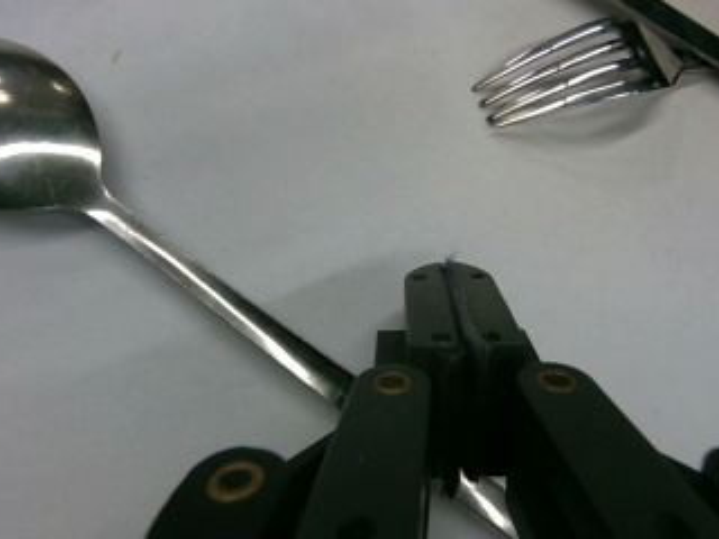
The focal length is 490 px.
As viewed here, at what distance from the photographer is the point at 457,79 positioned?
134 mm

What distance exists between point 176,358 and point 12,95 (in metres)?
0.064

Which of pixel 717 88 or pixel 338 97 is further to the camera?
pixel 717 88

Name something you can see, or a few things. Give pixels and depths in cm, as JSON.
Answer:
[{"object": "spoon", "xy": [14, 140], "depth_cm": 10.4}]

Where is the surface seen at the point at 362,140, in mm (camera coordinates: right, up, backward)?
(1, 33, -124)

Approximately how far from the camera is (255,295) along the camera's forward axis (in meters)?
0.108

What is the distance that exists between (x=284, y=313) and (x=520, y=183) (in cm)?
7.1

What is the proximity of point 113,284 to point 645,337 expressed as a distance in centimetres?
12.7

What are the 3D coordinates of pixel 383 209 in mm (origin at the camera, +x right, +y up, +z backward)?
(6, 14, -119)

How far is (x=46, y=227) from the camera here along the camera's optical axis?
10.5cm

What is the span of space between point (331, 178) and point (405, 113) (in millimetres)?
28

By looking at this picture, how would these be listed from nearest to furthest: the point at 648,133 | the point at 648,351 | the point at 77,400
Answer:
the point at 77,400, the point at 648,351, the point at 648,133

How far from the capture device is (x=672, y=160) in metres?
0.139

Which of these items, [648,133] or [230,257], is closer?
[230,257]

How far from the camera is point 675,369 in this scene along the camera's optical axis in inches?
4.71

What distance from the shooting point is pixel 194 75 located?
0.398 feet

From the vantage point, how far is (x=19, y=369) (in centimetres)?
9.7

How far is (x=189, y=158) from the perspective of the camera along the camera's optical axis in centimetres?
11.5
